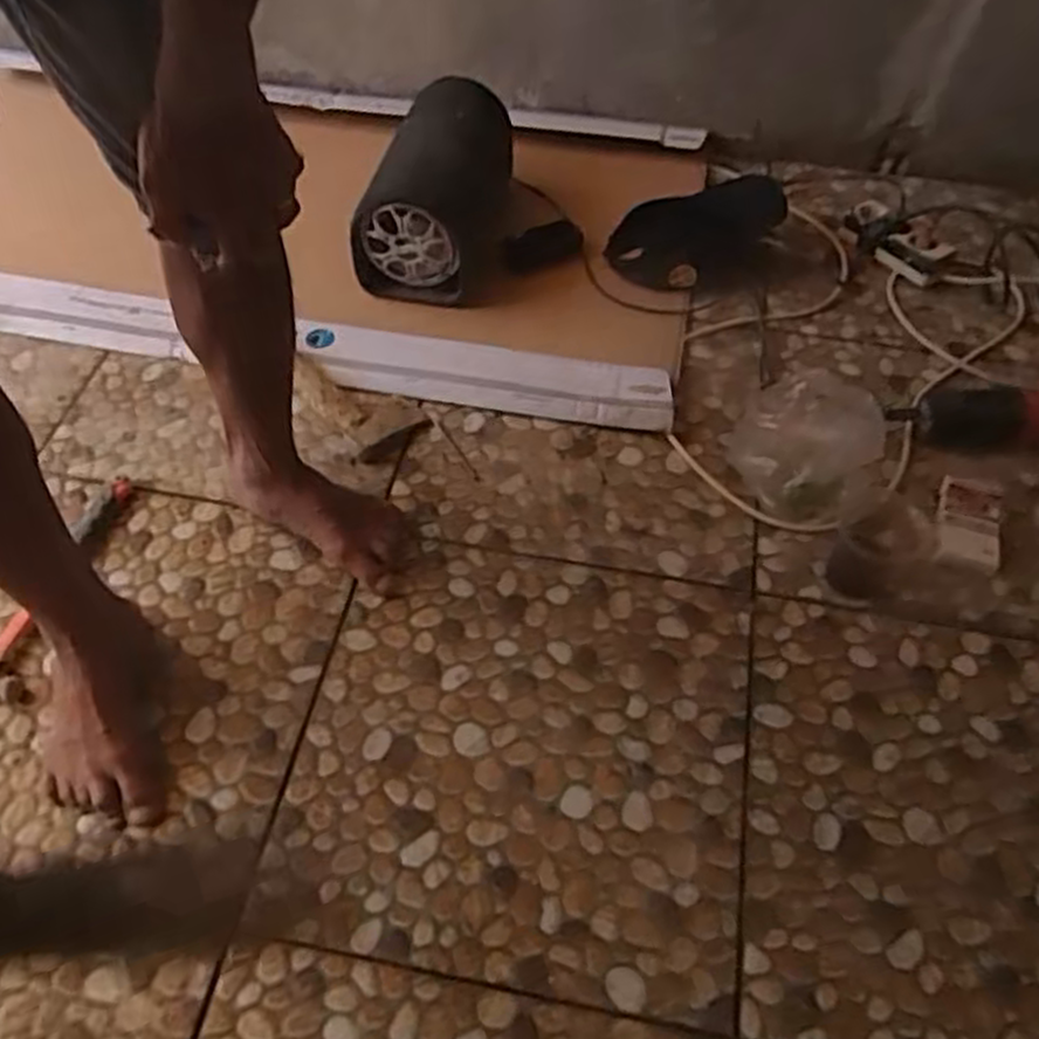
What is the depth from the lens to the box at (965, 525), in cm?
91.0
